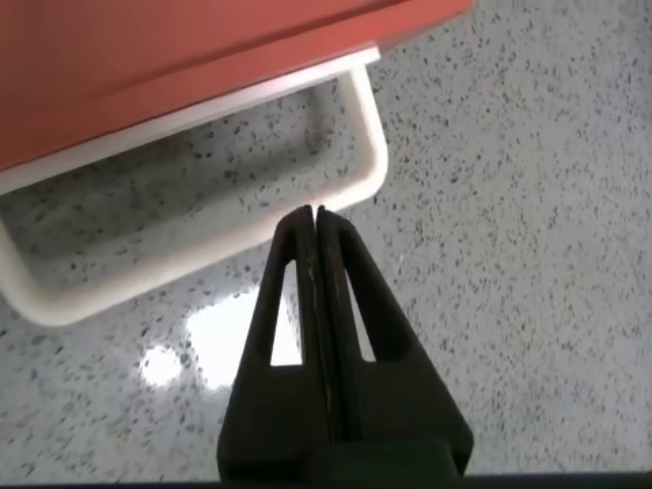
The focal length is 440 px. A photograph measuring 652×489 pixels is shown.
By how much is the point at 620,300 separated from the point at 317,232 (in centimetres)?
29.6

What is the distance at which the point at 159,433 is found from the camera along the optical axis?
0.664ft

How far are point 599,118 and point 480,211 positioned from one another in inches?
4.06

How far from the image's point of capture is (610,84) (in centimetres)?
28.7

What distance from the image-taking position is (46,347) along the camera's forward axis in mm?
176

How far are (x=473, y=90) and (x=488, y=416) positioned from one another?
0.197 metres

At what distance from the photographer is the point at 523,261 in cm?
28.0

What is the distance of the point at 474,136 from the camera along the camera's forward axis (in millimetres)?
251

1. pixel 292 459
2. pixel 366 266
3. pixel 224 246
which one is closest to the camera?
pixel 292 459

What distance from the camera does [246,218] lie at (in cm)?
20.4

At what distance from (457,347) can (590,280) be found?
0.109 meters

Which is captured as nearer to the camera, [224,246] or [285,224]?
[285,224]

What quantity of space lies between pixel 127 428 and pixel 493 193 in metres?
0.230

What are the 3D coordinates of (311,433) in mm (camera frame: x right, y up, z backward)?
(-2, -29, -67)

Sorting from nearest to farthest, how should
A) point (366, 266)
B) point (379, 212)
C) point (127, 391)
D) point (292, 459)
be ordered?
point (292, 459) → point (366, 266) → point (127, 391) → point (379, 212)

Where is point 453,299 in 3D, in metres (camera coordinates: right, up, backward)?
(0.072, -0.032, -0.262)

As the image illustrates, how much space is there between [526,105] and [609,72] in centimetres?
6.7

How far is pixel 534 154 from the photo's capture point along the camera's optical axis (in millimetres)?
271

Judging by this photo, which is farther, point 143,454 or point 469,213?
point 469,213

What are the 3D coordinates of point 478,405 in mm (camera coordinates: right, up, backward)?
(94, -100, -283)

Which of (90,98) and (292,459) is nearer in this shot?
(292,459)

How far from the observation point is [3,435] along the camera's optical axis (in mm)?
174

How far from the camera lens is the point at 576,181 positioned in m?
0.288
